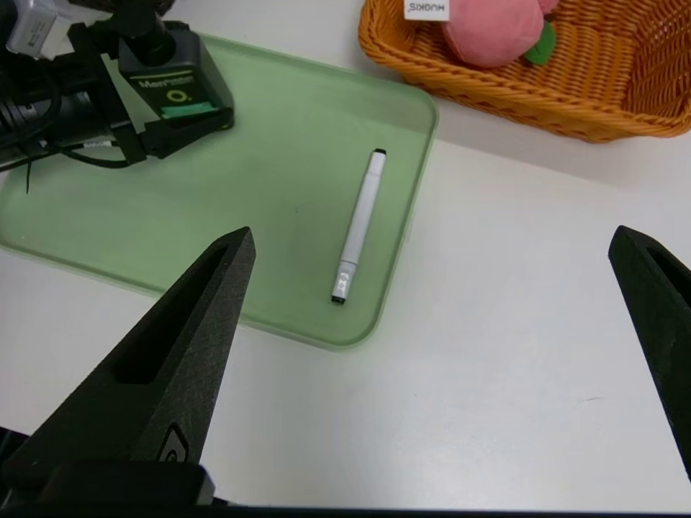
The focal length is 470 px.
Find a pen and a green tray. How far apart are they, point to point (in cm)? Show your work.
Pen: at (353, 247), depth ≈ 42.2 cm
Green tray: at (122, 224), depth ≈ 44.0 cm
Offset across the image ≈ 22.1 cm
Depth offset = 44.0 - 42.2 = 1.8 cm
Distance = √(offset across the image² + depth offset²) = √(22.1² + 1.8²) = 22.2 cm
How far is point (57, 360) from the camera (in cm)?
40.9
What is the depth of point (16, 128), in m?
0.343
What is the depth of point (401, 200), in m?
0.450
